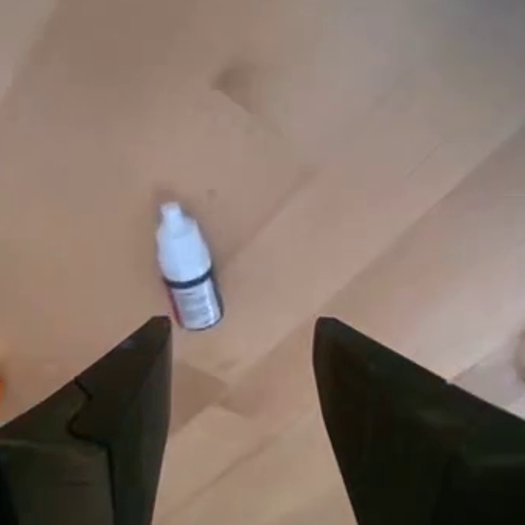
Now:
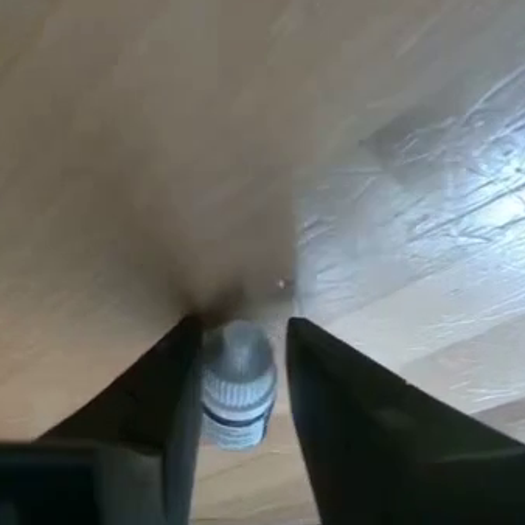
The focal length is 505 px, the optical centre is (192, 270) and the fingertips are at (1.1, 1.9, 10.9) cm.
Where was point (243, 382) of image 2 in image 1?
[177, 238]
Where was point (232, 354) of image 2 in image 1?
[167, 219]
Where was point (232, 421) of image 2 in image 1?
[181, 283]
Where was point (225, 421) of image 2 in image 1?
[176, 284]
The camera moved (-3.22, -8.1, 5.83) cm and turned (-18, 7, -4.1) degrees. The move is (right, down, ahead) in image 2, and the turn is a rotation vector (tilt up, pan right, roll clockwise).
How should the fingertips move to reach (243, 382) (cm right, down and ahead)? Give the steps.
Match in image 1: (177, 238)
Lens distortion: small
With the camera's turn undone = (177, 238) rotated by (18, -7, 4.1) degrees = (119, 65)
Shift in y = 65 − 382 = -317 px
Pixels from centre = 65 − 270 = -205 px
Depth = (focal length × move down − pixels from centre × move ahead) ÷ shift = (505 × (-8.1) − (-205) × 5.83) ÷ (-317) = (-4090.5 − (-1195.15)) ÷ (-317) = -2895.35 ÷ (-317) = 9.1 cm
Right of the camera = (x − centre x) × depth ÷ focal length = (243 − 192) × 9.1 ÷ 505 = 0.9 cm
Down from the camera = (y − centre y) × depth ÷ focal length = (382 − 270) × 9.1 ÷ 505 = 2.0 cm
From the fingertips = (right, down, depth) − fingertips = (0.9, 2.0, 9.1) − (1.1, 1.9, 10.9) = (-0.2, 0.1, -1.8) cm
Between the fingers? yes
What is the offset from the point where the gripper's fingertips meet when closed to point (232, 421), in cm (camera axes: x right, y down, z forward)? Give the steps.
Match in image 1: (181, 283)
Lens distortion: small
With the camera's turn undone = (181, 283) rotated by (18, -7, 4.1) degrees = (121, 116)
Shift in y = 116 − 421 = -305 px
Pixels from centre = 116 − 270 = -154 px
Depth = (focal length × move down − pixels from centre × move ahead) ÷ shift = (505 × (-8.1) − (-154) × 5.83) ÷ (-305) = (-4090.5 − (-897.82)) ÷ (-305) = -3192.68 ÷ (-305) = 10.5 cm
Right of the camera = (x − centre x) × depth ÷ focal length = (232 − 192) × 10.5 ÷ 505 = 0.8 cm
Down from the camera = (y − centre y) × depth ÷ focal length = (421 − 270) × 10.5 ÷ 505 = 3.1 cm
From the fingertips = (right, down, depth) − fingertips = (0.8, 3.1, 10.5) − (1.1, 1.9, 10.9) = (-0.3, 1.2, -0.4) cm
Between the fingers? maybe
